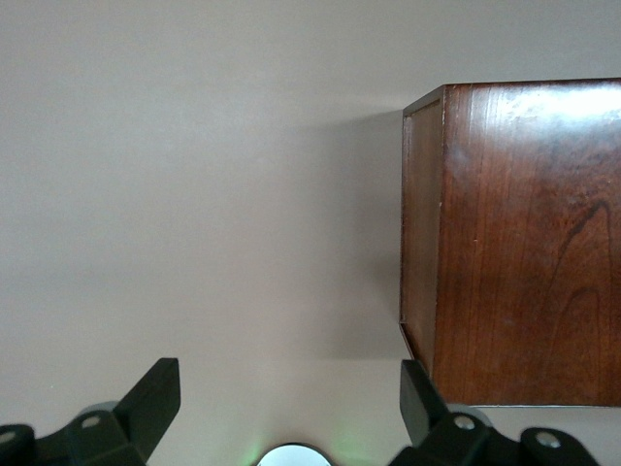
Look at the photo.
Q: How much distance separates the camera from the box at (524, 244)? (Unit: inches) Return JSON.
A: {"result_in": 14.9}
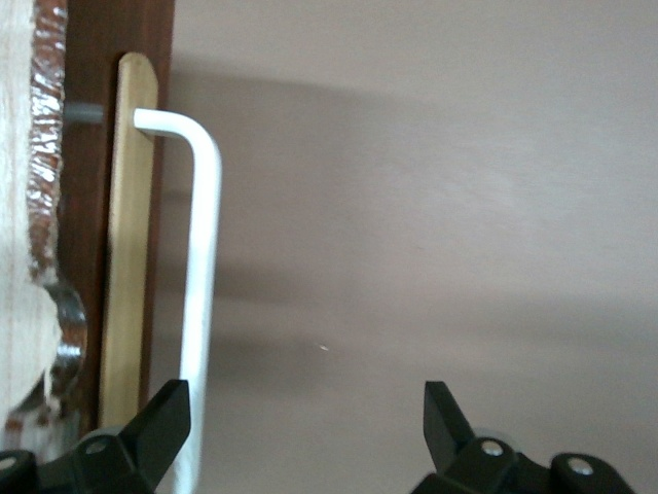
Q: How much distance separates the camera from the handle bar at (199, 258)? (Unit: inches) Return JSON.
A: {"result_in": 5.5}
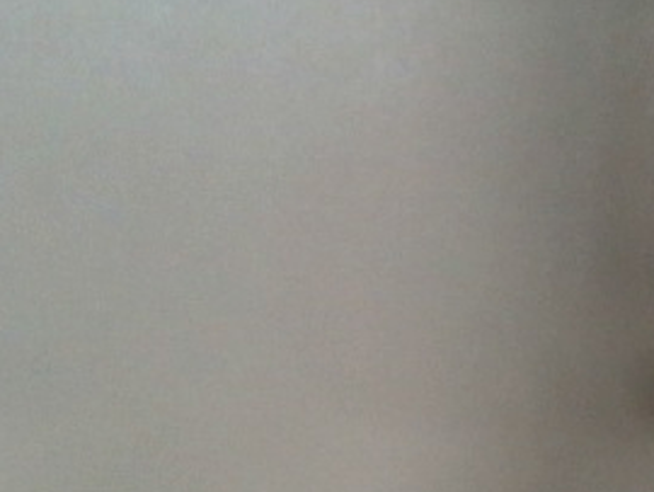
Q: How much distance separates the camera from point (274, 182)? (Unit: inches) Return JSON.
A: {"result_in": 25.2}
